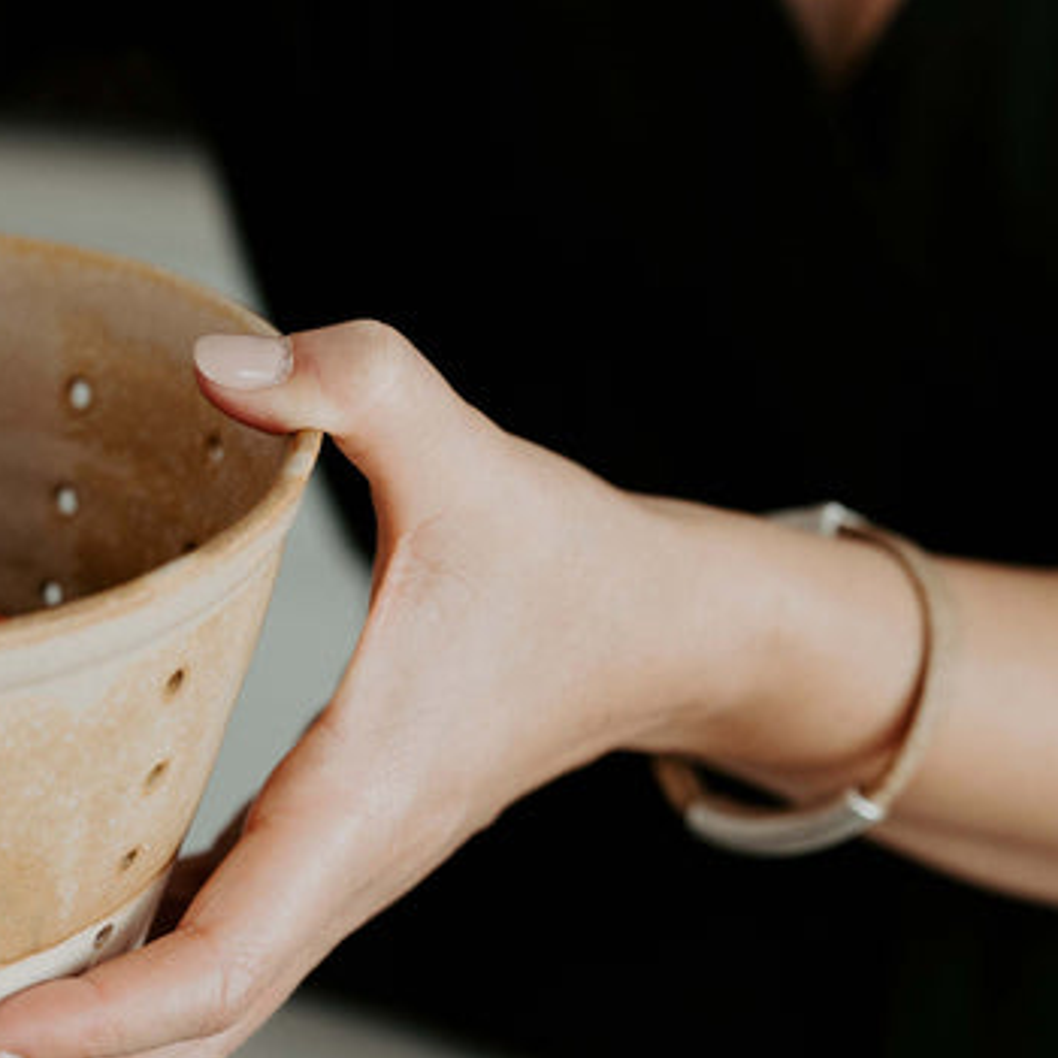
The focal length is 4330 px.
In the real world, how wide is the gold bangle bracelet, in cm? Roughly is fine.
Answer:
6 cm
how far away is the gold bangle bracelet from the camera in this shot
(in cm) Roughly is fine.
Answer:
78 cm
